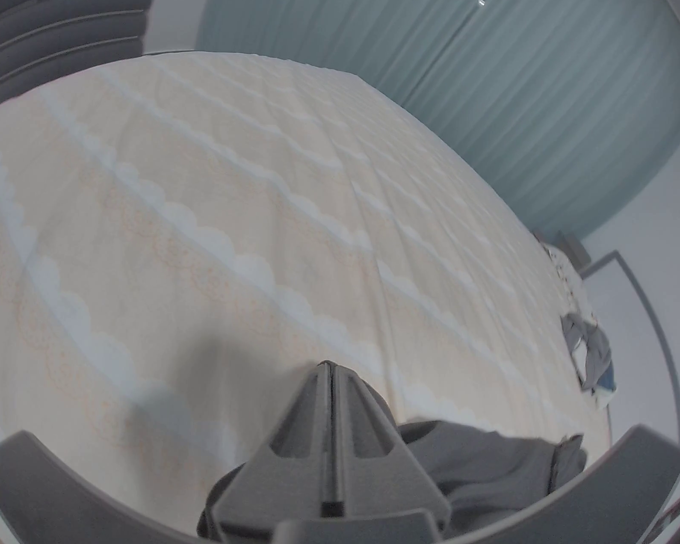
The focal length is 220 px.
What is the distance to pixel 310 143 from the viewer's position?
226 millimetres

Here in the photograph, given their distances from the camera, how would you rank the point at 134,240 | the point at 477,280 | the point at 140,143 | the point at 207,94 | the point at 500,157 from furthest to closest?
the point at 500,157, the point at 477,280, the point at 207,94, the point at 140,143, the point at 134,240

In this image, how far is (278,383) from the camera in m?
0.097

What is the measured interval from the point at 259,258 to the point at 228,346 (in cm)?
5.3

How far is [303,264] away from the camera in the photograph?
0.140 metres

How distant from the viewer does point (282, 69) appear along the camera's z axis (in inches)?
14.59

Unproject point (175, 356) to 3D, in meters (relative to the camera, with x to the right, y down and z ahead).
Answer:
(-0.070, 0.038, 0.079)

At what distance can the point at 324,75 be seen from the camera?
52.7 cm

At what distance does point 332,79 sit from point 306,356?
2.472 ft

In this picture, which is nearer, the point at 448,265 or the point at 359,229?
the point at 359,229

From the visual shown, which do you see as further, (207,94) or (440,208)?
(440,208)

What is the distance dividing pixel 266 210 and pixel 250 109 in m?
0.175

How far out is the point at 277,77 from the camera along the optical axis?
1.054 ft

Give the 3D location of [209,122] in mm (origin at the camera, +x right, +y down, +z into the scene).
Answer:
(-126, -144, 167)

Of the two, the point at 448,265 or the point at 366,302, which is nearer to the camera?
the point at 366,302

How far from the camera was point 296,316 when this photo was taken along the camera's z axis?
0.393 feet

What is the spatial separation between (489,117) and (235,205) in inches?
61.04

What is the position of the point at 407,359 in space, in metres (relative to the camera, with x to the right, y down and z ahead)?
(0.047, 0.060, 0.146)

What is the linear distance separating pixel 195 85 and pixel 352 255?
0.947 feet

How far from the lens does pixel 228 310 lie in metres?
0.102

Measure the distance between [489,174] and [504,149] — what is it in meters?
0.192

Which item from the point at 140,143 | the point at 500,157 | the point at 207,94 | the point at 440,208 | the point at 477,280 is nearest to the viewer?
the point at 140,143

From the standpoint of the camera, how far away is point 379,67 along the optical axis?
3.205ft
